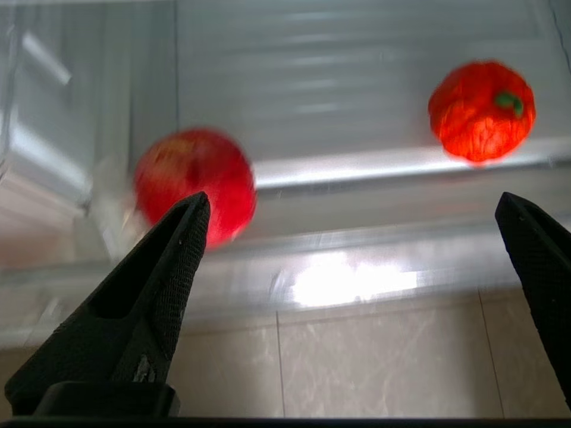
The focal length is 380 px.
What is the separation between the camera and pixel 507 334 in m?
1.040

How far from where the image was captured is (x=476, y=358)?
3.382 ft

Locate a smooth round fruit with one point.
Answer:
[195,181]

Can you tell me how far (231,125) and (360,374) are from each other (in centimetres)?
90.6

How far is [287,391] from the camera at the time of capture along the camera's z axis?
104.0 centimetres

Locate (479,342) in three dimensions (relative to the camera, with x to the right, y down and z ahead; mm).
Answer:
(540, 358, 1040)

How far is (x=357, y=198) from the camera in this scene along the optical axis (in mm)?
382

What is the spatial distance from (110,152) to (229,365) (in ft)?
2.871

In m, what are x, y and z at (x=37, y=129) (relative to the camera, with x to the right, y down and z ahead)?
(-0.162, -0.055, 0.273)

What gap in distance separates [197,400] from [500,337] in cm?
84.1

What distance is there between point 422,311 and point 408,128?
0.864 meters

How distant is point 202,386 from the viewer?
1.061 m

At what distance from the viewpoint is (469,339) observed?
1.044m

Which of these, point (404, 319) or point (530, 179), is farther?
point (404, 319)

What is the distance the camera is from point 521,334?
103.7 cm

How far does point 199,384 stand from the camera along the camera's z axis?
1.062m

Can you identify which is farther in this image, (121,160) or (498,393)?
(498,393)

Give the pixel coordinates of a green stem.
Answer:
(505, 100)
